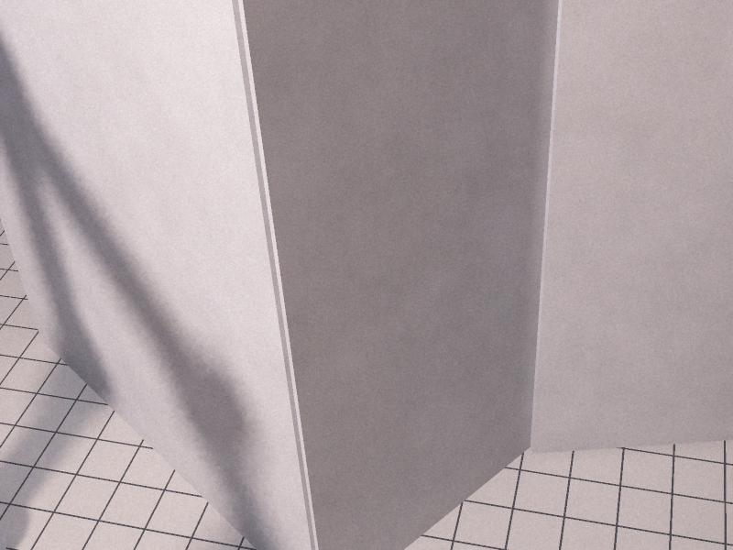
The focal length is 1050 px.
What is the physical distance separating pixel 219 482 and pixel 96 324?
0.574ft

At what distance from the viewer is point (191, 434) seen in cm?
83.4

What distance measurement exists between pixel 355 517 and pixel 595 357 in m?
0.23

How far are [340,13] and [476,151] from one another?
0.17 metres

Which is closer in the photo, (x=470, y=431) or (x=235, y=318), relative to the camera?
(x=235, y=318)

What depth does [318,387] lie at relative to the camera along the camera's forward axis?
2.171 ft

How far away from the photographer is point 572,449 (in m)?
0.90

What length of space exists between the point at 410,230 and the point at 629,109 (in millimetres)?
173

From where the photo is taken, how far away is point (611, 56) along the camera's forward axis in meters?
0.67

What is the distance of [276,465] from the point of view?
724 mm

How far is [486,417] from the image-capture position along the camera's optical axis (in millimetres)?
835

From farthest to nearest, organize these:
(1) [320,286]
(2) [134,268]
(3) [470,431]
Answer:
(3) [470,431] → (2) [134,268] → (1) [320,286]

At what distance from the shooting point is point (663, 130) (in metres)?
0.70

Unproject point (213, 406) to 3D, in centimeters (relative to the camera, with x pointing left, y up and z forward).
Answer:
(11.2, -9.6, 76.6)

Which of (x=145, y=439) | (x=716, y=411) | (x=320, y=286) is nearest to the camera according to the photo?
(x=320, y=286)

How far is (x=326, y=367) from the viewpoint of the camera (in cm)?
65.8

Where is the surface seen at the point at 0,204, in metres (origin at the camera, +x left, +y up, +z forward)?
(0.329, 0.063, 0.943)

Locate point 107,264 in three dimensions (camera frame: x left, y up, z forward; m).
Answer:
(0.197, 0.008, 0.796)

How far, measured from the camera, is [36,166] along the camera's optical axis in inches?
32.11

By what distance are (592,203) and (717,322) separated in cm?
16.3

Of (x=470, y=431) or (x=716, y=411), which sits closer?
(x=470, y=431)

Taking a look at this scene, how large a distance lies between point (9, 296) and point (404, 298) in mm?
594
